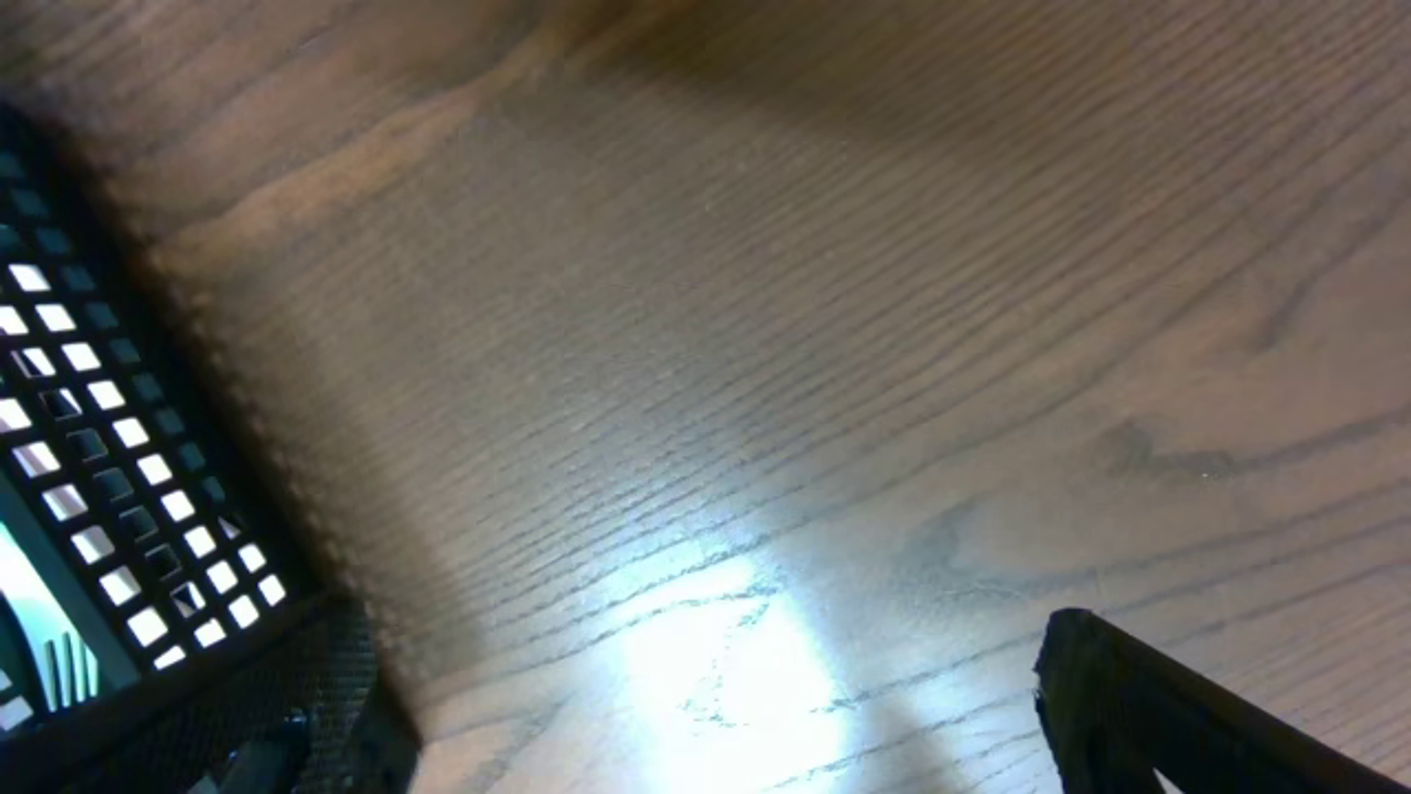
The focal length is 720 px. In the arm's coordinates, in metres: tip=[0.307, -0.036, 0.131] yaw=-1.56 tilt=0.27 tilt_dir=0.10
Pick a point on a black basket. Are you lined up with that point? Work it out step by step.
Black basket: at (111, 495)
Going straight down, the gripper lands at: (712, 433)
Gap right in the picture ≈ -0.155 m
Gap up in the picture ≈ -0.006 m
Picture right, in the arm's axes = (cos(yaw), sin(yaw)) = (cos(-1.56), sin(-1.56)) = (0.011, -1.000)
Picture up, in the arm's axes = (-sin(yaw), cos(yaw)) = (1.000, 0.011)
Move = gap right · picture right + gap up · picture up = -0.155 · (0.011, -1.000) + (-0.006) · (1.000, 0.011) = (-0.008, 0.155) m
Target = tip + move = (0.307, -0.036) + (-0.008, 0.155) = (0.299, 0.119) m
Length of the move = √((-0.008)² + 0.155²) = 0.155 m
Lined up (within 0.02 m)? 0.155 ≥ 0.02, so no
